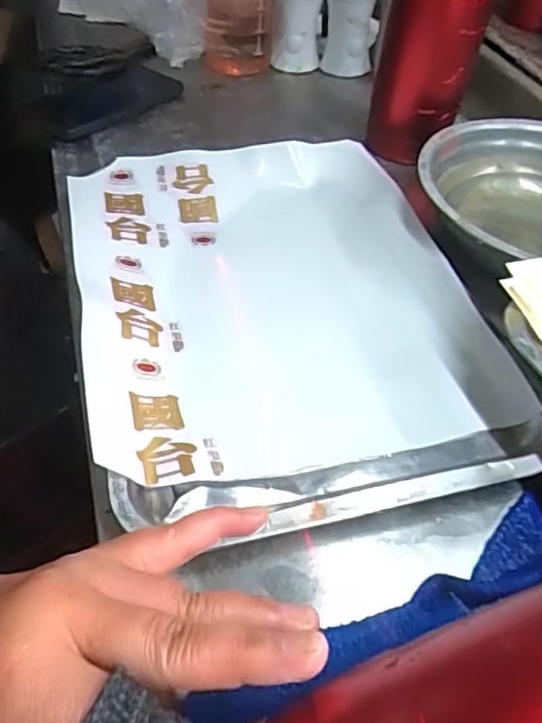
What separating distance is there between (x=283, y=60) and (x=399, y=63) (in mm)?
192

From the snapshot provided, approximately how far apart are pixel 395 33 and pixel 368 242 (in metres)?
0.21

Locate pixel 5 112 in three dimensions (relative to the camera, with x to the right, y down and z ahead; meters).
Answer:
(-0.523, -0.490, 1.110)

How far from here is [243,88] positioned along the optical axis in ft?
2.13

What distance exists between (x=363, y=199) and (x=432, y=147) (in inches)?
2.71

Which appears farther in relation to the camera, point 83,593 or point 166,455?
point 166,455

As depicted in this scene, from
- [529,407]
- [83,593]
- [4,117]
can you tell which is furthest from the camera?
[4,117]

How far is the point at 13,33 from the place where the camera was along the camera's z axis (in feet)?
3.21

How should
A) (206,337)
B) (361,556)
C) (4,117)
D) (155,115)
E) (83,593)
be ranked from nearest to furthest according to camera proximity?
(83,593), (361,556), (206,337), (155,115), (4,117)

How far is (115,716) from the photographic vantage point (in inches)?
6.72

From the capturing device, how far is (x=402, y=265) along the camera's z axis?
17.13 inches

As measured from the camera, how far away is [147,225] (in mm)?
454

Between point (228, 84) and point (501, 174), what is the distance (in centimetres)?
32.4

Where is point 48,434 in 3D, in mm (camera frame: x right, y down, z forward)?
(-205, 67, 536)

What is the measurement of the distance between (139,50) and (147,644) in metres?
0.70

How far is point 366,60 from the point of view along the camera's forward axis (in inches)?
26.18

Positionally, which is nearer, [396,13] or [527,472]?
[527,472]

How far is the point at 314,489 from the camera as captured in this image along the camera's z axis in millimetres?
324

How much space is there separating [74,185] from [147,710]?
387mm

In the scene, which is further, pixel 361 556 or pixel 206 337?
pixel 206 337

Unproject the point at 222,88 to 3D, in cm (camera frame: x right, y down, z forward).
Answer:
(-5.5, -31.0, 64.3)

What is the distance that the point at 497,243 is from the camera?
0.40 m

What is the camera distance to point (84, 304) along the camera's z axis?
14.25 inches
